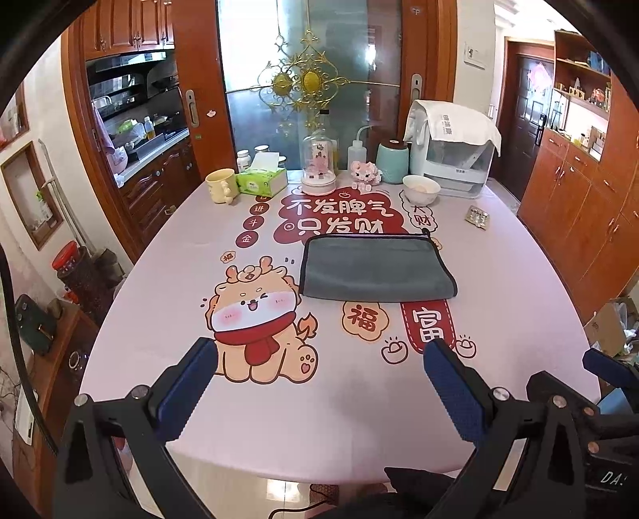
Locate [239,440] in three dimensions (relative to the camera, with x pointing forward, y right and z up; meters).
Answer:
(0.271, -0.109, -0.238)

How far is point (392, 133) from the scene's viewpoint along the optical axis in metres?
0.747

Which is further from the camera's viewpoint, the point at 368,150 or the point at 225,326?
the point at 368,150

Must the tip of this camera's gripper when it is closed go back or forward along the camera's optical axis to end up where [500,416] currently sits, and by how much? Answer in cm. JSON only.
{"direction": "back", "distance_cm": 7.9}

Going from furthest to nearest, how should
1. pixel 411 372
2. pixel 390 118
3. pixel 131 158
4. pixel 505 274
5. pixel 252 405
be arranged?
pixel 131 158, pixel 390 118, pixel 505 274, pixel 411 372, pixel 252 405

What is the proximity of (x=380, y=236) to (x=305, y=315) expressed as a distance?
0.264 meters

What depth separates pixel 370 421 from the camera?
0.289m

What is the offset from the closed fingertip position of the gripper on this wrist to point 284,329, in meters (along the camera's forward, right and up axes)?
(0.268, -0.055, -0.064)

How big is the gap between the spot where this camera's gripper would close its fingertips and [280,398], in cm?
24.6

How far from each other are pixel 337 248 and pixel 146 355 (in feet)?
1.462

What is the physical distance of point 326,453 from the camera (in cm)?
26.0

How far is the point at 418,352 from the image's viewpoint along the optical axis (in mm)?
358

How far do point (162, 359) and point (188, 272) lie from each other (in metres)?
0.215

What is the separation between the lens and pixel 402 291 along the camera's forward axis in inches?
16.79

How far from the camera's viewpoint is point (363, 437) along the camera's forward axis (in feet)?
0.897

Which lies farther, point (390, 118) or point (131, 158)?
point (131, 158)

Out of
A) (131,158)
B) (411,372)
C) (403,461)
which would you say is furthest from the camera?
(131,158)

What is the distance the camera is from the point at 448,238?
0.555m

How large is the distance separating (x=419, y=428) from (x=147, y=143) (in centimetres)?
201.6

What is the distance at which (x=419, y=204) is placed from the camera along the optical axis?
646mm

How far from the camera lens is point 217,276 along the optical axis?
48.8 cm

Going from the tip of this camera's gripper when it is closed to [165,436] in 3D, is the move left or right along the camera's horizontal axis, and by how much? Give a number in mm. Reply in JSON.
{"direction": "left", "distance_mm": 49}

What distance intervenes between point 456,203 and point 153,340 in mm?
889

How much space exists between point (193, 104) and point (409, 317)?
989 millimetres

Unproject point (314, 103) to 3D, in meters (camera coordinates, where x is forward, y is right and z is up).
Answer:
(0.690, -0.012, 0.564)

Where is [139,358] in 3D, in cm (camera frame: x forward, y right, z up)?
(35.0, -33.5, -16.5)

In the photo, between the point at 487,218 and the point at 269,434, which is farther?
the point at 487,218
